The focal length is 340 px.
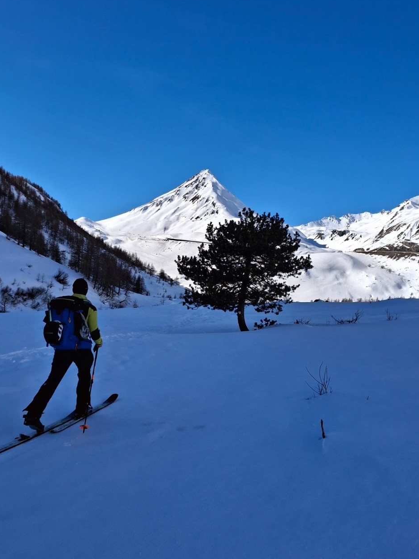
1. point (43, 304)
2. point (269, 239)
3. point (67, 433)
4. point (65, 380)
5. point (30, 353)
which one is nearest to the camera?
point (67, 433)

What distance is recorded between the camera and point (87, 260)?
39.2 meters

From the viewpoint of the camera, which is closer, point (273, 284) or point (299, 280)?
point (273, 284)

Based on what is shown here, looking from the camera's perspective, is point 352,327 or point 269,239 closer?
point 352,327

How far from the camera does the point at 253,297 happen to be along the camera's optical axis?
12972mm

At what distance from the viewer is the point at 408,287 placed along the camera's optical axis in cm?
6206

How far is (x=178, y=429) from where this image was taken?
397cm

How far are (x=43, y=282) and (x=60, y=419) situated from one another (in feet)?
85.9

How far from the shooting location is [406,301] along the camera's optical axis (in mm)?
19300

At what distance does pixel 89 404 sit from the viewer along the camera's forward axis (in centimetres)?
455

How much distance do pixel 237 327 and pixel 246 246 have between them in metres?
4.97

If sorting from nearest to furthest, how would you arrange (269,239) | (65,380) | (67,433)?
1. (67,433)
2. (65,380)
3. (269,239)

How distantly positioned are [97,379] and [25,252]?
29385 millimetres

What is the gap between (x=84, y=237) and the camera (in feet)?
172

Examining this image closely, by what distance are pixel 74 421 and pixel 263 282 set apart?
9.74m

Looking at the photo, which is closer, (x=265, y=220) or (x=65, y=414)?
(x=65, y=414)

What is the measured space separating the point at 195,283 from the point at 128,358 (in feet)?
17.6

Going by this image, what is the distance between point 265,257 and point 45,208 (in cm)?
4958

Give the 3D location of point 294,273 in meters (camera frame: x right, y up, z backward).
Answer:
(3.19, 0.24, -12.97)

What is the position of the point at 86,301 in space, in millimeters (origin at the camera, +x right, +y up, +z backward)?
(-1670, -304, -4569)

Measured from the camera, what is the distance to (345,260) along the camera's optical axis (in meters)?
81.0

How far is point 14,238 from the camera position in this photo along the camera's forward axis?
113ft

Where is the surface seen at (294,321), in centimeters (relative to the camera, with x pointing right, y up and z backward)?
(389, -194, -1588)
